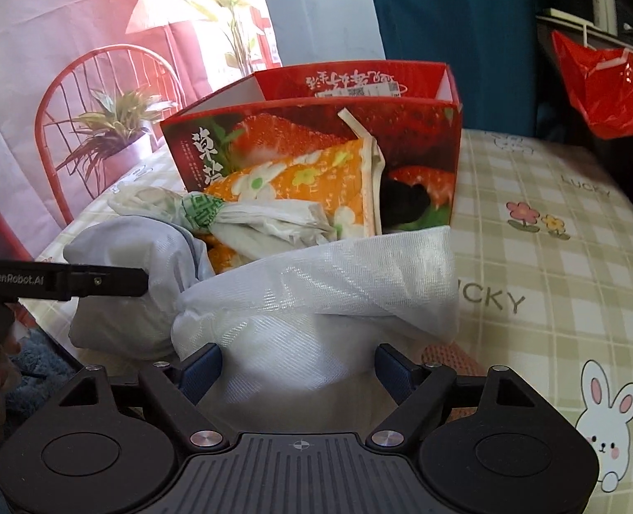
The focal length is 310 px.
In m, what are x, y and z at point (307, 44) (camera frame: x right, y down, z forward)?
(-0.039, -1.439, 1.720)

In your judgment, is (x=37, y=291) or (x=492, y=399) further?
(x=37, y=291)

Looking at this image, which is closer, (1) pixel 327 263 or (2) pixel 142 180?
(1) pixel 327 263

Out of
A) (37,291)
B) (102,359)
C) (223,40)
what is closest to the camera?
(37,291)

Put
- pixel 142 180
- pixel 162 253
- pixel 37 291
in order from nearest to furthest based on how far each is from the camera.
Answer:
1. pixel 37 291
2. pixel 162 253
3. pixel 142 180

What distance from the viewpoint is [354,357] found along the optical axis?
0.386ft

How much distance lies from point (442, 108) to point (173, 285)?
223 millimetres

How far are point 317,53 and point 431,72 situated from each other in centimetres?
180.4

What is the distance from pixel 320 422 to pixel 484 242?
23.4cm

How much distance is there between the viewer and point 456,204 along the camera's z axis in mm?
311

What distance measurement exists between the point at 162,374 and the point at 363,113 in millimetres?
221

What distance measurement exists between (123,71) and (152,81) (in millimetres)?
88

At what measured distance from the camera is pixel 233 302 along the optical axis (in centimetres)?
13.7

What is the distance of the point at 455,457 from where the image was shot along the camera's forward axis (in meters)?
0.05

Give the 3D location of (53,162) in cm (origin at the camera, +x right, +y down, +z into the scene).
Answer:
(-51.0, -19.8, 41.9)

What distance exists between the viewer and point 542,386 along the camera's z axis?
15.5cm

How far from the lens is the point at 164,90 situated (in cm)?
62.2

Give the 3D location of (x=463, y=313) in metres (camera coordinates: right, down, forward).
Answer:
(0.113, 0.041, 0.213)

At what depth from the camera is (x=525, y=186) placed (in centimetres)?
32.3

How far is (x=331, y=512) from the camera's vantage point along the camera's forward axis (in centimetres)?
3.6

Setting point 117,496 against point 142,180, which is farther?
point 142,180

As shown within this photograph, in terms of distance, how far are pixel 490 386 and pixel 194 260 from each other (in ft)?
0.61

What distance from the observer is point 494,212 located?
0.964 ft
